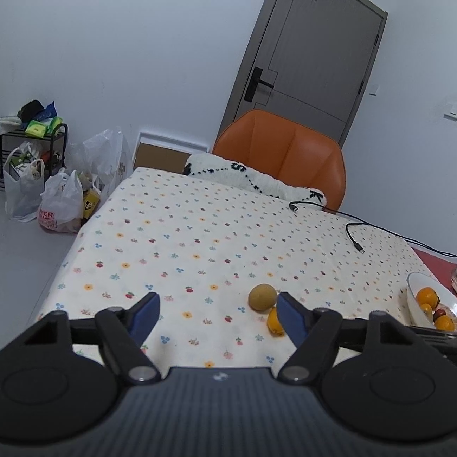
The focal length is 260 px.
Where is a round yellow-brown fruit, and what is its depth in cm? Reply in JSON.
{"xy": [262, 297], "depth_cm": 24.1}
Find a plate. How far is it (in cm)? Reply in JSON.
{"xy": [418, 281], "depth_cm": 35.7}
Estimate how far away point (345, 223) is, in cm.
56.5
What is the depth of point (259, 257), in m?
0.334
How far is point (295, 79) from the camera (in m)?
1.443
